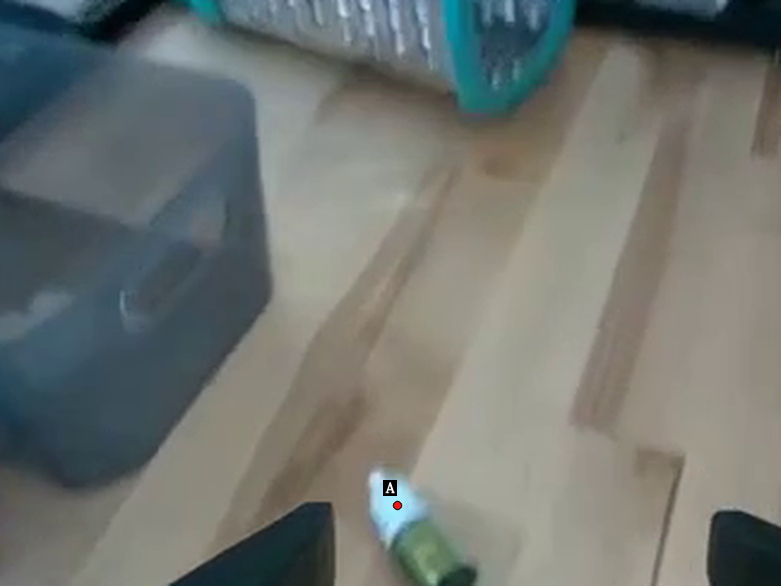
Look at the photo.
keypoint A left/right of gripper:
left
